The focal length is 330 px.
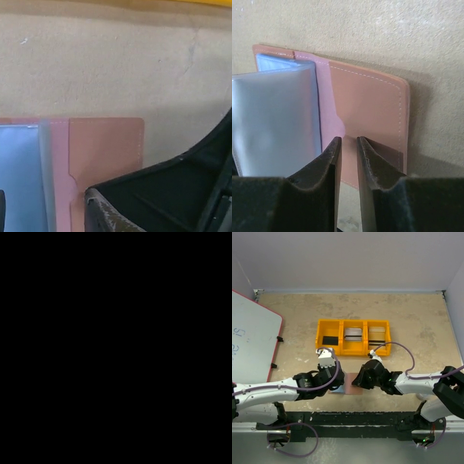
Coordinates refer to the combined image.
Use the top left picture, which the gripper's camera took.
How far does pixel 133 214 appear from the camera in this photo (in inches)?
8.22

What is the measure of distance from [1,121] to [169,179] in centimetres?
11.6

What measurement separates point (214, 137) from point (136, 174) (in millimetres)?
53

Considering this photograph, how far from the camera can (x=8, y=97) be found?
0.22m

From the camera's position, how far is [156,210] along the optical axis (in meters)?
0.20

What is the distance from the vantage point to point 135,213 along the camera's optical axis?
208mm

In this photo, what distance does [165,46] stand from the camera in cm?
29.3

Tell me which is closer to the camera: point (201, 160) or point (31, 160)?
point (201, 160)

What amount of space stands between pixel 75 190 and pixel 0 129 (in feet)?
0.23

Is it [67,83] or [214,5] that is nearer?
[67,83]

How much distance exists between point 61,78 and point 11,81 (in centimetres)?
3.8

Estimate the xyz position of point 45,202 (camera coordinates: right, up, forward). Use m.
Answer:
(-0.050, -0.062, 0.225)

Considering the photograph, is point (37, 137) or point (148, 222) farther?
point (37, 137)

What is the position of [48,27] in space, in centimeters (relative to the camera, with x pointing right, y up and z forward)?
(-5.0, 6.5, 24.0)

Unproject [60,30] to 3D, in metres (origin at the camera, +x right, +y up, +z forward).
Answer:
(-0.042, 0.063, 0.244)

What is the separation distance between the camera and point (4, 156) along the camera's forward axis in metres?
0.21

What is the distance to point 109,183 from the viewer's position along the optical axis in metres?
0.22

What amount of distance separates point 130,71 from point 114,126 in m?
0.05

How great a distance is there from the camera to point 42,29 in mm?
238

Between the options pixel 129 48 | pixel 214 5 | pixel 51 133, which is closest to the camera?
pixel 51 133

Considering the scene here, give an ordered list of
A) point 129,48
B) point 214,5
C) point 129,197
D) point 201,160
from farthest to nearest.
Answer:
point 214,5, point 129,48, point 129,197, point 201,160

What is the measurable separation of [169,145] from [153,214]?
94 millimetres

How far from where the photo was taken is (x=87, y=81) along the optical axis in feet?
0.83
